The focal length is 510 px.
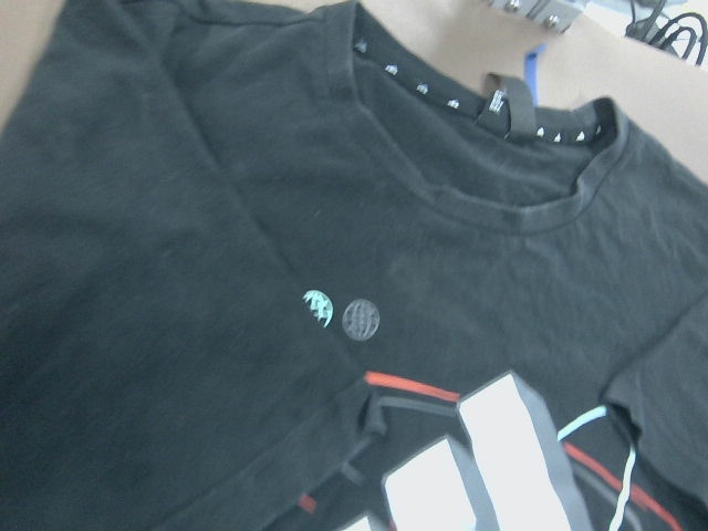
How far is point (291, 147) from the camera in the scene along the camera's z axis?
25.1 cm

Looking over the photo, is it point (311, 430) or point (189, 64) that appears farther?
point (189, 64)

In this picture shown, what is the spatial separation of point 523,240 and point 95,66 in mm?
228

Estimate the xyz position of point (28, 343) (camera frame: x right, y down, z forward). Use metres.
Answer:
(-0.116, 0.027, 0.182)

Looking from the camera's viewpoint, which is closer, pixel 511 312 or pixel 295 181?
pixel 295 181

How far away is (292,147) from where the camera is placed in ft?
0.82

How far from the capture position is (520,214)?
11.29 inches

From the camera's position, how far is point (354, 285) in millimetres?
240

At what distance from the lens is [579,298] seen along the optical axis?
287 millimetres

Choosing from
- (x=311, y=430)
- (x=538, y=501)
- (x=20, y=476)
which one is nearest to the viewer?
(x=20, y=476)

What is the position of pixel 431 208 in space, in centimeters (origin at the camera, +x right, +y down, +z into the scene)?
(4.0, -3.1, 26.8)

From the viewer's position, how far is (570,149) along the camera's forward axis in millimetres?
325

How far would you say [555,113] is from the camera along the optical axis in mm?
326

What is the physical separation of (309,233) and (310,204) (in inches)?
0.60

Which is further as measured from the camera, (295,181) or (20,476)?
(295,181)

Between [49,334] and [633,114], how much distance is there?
0.38 meters

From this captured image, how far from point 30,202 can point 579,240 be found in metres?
0.28

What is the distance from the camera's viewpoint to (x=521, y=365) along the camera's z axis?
260mm

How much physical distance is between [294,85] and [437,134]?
0.271 feet

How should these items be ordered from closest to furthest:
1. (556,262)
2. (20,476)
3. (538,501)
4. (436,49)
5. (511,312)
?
1. (20,476)
2. (538,501)
3. (511,312)
4. (556,262)
5. (436,49)

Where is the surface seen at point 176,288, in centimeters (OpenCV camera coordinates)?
(-7.2, 0.8, 20.9)

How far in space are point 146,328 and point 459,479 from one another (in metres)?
0.15

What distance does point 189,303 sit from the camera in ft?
0.69
